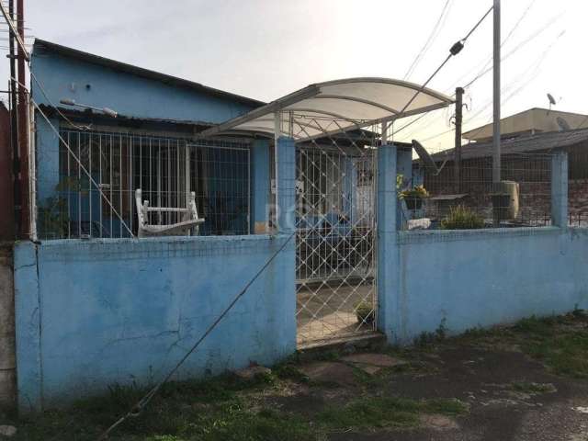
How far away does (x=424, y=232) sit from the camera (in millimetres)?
5660

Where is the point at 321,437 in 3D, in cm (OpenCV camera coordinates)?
(19, 155, 338)

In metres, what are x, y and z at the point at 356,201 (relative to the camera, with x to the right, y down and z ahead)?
(0.78, -0.23, 5.87)

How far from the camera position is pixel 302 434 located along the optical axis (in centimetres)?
336

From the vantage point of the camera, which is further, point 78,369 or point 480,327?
point 480,327

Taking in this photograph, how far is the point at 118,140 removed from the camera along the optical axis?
21.8 ft

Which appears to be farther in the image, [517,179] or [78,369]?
[517,179]

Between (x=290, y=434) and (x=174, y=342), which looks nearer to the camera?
(x=290, y=434)

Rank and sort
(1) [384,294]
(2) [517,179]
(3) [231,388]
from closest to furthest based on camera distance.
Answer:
(3) [231,388] → (1) [384,294] → (2) [517,179]

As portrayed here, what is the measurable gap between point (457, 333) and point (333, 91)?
3.40m

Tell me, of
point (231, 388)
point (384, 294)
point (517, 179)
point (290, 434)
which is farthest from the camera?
point (517, 179)

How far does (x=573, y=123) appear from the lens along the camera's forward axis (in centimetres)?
3116

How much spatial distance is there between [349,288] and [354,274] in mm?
1213

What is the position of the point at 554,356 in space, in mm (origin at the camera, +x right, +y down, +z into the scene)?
(2913, 1516, 5289)

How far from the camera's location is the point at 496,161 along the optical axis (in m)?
8.26

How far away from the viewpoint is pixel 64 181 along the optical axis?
5062 millimetres

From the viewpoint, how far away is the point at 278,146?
475 cm

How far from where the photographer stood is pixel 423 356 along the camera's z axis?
5203mm

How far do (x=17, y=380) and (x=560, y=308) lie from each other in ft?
23.2

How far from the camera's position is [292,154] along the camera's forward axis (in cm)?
478

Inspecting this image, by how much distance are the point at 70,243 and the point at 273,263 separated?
1.84 metres

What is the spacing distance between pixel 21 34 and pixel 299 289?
15.1 feet

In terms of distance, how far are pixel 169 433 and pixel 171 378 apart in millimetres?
854
